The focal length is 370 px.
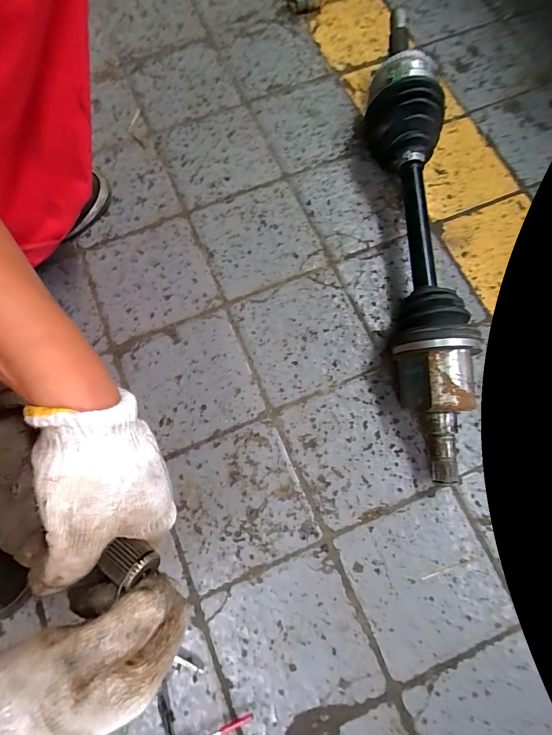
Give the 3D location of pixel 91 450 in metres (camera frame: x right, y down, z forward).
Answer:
(-0.105, 0.048, 0.207)

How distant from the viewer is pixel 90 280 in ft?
1.597

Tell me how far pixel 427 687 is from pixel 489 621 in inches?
3.60

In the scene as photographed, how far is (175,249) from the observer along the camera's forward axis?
49.5cm

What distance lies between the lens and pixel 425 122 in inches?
17.89

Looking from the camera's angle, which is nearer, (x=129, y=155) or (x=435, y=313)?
(x=435, y=313)

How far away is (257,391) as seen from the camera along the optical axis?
1.468 feet

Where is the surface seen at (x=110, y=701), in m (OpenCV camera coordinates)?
(-0.090, 0.182, 0.195)

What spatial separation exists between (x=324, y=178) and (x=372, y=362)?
275 mm

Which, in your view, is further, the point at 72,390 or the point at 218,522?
the point at 218,522

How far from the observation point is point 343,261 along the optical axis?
19.48 inches

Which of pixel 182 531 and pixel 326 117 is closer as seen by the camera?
pixel 182 531

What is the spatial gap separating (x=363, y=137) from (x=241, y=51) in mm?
256

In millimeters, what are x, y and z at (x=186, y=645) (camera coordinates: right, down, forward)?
(-92, 285, 370)

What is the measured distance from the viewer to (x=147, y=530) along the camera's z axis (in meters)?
0.227

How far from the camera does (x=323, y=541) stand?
0.403m

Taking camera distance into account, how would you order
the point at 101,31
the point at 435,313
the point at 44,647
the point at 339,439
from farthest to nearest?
the point at 101,31 → the point at 339,439 → the point at 435,313 → the point at 44,647

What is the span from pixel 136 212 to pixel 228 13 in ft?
1.344

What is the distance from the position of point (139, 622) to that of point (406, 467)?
12.56 inches

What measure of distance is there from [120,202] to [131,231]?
4.9 cm

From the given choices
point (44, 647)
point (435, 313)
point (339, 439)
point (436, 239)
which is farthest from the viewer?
point (436, 239)

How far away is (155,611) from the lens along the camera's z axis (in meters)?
0.209

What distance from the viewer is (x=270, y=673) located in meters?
0.366
